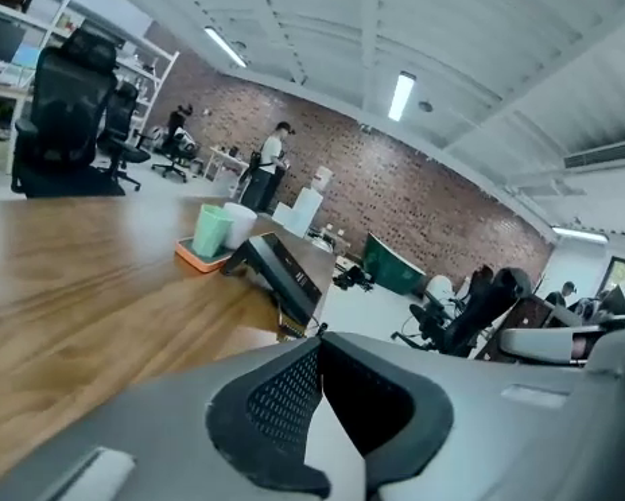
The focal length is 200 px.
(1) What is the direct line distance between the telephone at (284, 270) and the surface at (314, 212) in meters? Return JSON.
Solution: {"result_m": 2.78}
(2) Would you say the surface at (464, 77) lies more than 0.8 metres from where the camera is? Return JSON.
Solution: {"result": true}
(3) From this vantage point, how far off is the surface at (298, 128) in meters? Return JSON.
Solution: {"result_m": 3.19}
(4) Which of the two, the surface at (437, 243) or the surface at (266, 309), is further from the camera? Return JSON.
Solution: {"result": "surface at (437, 243)"}
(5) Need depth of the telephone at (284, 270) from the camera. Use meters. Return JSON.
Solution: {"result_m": 0.38}
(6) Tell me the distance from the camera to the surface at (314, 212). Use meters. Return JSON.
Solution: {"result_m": 3.08}
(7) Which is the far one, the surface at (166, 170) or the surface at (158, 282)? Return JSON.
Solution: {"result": "surface at (166, 170)"}
